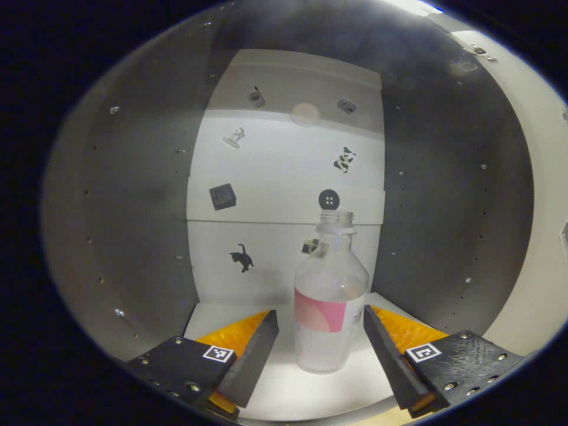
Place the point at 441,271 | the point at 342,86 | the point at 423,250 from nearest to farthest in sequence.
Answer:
the point at 441,271 → the point at 423,250 → the point at 342,86

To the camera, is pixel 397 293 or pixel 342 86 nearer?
pixel 397 293

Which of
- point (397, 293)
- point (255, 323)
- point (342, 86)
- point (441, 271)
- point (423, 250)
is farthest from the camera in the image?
point (342, 86)

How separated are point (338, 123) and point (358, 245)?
28.2cm

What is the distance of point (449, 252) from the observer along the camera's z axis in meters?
0.180

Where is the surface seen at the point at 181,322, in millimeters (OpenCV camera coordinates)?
(-164, 177, 205)

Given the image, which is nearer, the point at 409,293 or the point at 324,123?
the point at 409,293

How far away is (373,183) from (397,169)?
0.059 metres

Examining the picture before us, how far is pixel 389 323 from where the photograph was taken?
0.097 meters

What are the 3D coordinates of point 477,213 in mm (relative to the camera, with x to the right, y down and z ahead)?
(231, -1, 138)

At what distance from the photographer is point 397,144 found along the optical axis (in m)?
0.300

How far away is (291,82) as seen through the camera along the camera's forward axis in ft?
1.014

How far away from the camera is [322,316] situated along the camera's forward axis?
122 mm

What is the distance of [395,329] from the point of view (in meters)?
0.088

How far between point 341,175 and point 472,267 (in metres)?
0.279

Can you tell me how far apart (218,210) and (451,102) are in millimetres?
428

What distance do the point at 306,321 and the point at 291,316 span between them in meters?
0.186

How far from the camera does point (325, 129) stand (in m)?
0.323

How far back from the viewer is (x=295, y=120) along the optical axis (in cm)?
31.5

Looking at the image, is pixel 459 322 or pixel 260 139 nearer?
pixel 459 322

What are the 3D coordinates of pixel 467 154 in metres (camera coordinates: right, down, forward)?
(0.233, -0.092, 0.147)

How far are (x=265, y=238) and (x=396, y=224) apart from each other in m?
0.241

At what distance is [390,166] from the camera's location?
0.322 m
